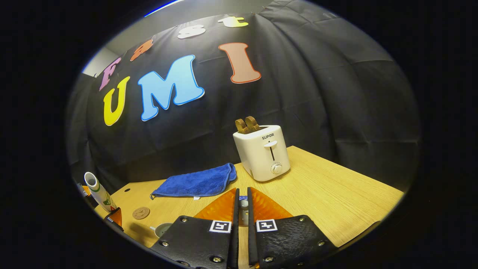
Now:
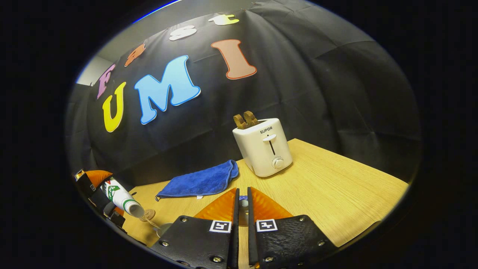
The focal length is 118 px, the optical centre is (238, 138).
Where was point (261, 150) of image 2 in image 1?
[261, 155]
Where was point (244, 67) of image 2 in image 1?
[249, 72]
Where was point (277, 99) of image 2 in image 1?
[278, 105]
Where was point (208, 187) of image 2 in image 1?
[206, 189]
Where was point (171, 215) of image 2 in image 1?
[167, 214]
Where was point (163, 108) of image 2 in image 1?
[165, 106]
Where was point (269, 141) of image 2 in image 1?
[270, 147]
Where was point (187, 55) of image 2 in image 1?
[194, 54]
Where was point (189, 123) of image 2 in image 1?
[190, 123]
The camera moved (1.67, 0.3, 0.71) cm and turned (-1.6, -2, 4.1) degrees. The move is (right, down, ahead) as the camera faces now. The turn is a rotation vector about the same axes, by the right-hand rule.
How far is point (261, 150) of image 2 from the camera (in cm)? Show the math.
Same point in image 1: (261, 155)
Lens distortion: small
Corrected for the turn = (261, 155) rotated by (1.6, 2, -4.1) degrees = (266, 150)
Shift in x = 266 - 261 = 5 px, too small to triangulate
Depth ~ 29.9 cm
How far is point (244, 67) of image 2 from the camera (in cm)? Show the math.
Same point in image 1: (249, 72)
Lens distortion: too large to triangulate
Depth ~ 50.7 cm
